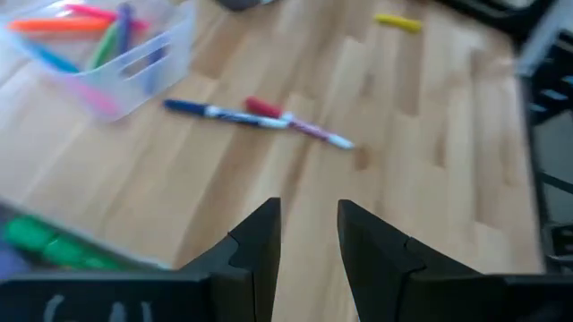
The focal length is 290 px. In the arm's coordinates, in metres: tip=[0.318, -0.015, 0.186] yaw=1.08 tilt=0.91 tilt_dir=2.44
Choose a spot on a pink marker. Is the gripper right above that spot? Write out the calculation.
Pink marker: pixel (257, 106)
Going straight down, the gripper lands at: (248, 284)
Gap right in the picture ≈ -0.006 m (measured parallel to the ground, though from here the point appears right of the landing spot)
Gap up in the picture ≈ 0.191 m
Picture right, in the arm's axes = (cos(yaw), sin(yaw)) = (cos(1.08), sin(1.08)) = (0.471, 0.882)
Picture up, in the arm's axes = (-sin(yaw), cos(yaw)) = (-0.882, 0.471)
Move = gap right · picture right + gap up · picture up = -0.006 · (0.471, 0.882) + 0.191 · (-0.882, 0.471) = (-0.171, 0.085) m
Target = tip + move = (0.318, -0.015) + (-0.171, 0.085) = (0.147, 0.070) m
Length of the move = √((-0.171)² + 0.085²) = 0.191 m
Lined up (within 0.02 m)? 0.191 ≥ 0.02, so no
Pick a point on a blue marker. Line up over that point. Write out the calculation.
Blue marker: pixel (209, 111)
Going straight down, the gripper lands at: (248, 284)
Gap right in the picture ≈ -0.057 m
Gap up in the picture ≈ 0.172 m
Picture right, in the arm's axes = (cos(yaw), sin(yaw)) = (cos(1.08), sin(1.08)) = (0.471, 0.882)
Picture up, in the arm's axes = (-sin(yaw), cos(yaw)) = (-0.882, 0.471)
Move = gap right · picture right + gap up · picture up = -0.057 · (0.471, 0.882) + 0.172 · (-0.882, 0.471) = (-0.179, 0.031) m
Target = tip + move = (0.318, -0.015) + (-0.179, 0.031) = (0.139, 0.016) m
Length of the move = √((-0.179)² + 0.031²) = 0.182 m
Lined up before moving (within 0.02 m)? 0.182 ≥ 0.02, so no
